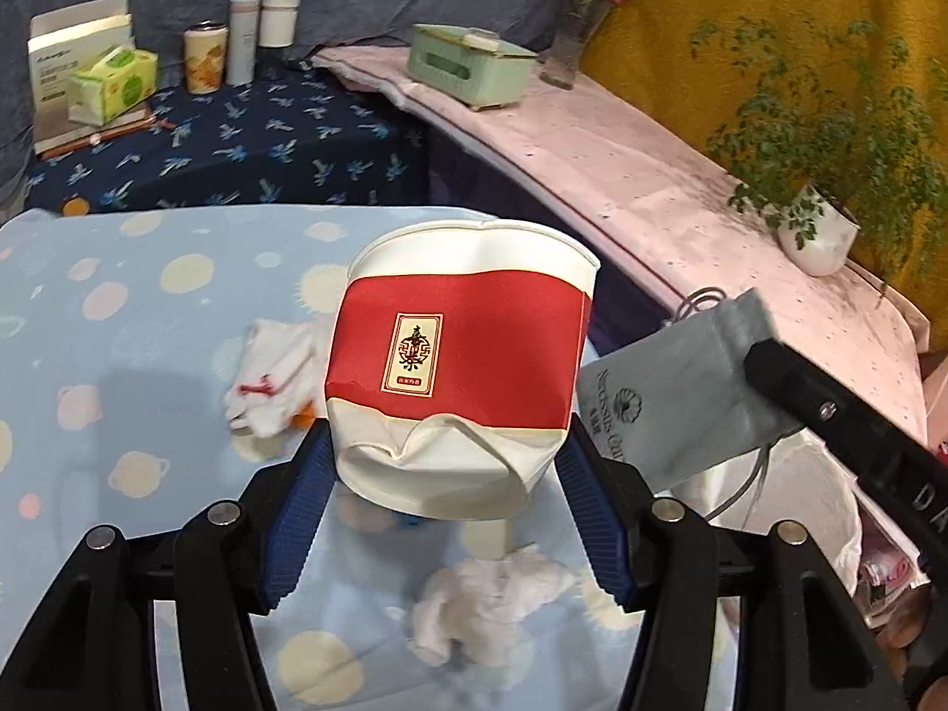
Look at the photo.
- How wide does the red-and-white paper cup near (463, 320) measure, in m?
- Looks like 0.07 metres.
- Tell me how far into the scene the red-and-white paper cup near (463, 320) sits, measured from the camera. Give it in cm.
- The red-and-white paper cup near (463, 320) sits about 13 centimetres away.
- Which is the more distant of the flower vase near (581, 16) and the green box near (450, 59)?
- The flower vase, it's more distant.
